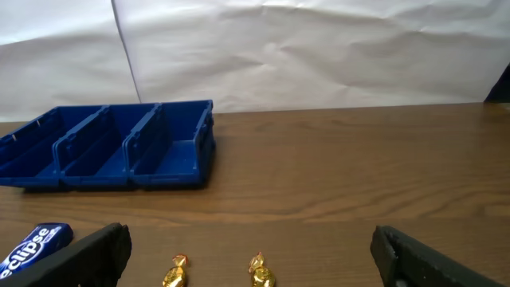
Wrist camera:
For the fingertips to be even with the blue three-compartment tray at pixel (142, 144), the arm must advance two hundred fifty-six millimetres.
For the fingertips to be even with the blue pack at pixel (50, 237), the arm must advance one hundred twenty-two millimetres.
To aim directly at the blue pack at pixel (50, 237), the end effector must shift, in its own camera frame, down.
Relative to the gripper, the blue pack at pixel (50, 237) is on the left.
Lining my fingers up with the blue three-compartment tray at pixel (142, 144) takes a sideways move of one hundred sixty-six millimetres left.
